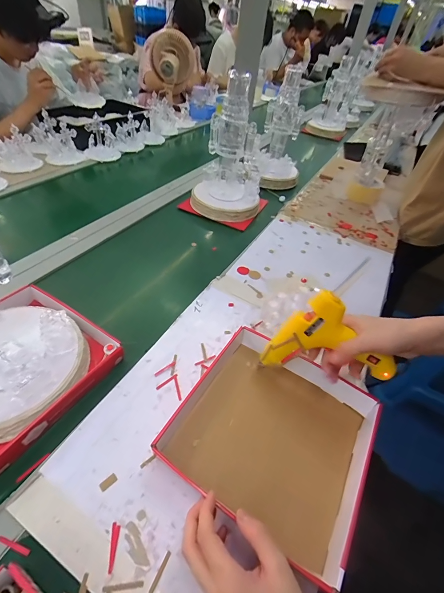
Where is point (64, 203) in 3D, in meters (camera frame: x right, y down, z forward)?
(-0.640, -0.378, 1.128)

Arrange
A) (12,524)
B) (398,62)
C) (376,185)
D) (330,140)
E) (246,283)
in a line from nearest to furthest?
(12,524)
(246,283)
(398,62)
(376,185)
(330,140)

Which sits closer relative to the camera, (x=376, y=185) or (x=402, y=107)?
(x=402, y=107)

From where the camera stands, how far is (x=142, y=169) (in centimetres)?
121.7

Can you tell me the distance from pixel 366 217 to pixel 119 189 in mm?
955

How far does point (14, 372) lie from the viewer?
33.5 centimetres

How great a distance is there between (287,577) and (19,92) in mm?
1659

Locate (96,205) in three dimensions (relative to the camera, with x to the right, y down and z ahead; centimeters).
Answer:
(-54.2, -39.2, 120.3)

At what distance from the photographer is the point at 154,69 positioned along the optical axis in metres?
1.47

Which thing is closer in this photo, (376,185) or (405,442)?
(376,185)

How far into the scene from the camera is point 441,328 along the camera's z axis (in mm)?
360

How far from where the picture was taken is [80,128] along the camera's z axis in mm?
1000

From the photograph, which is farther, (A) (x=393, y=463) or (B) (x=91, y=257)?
(A) (x=393, y=463)

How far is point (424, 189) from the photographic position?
3.470 feet

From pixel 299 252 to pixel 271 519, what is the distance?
583 mm

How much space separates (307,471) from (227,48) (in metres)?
2.62

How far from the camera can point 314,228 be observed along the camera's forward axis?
0.84m

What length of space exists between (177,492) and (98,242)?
0.57 metres

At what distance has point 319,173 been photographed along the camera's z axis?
1.13 m

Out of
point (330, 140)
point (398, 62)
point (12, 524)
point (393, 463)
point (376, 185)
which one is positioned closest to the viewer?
point (12, 524)

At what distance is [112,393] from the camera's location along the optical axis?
42.5cm

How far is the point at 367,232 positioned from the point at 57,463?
91.2 centimetres

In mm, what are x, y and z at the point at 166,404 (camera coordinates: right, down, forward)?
(-86, 164, 428)
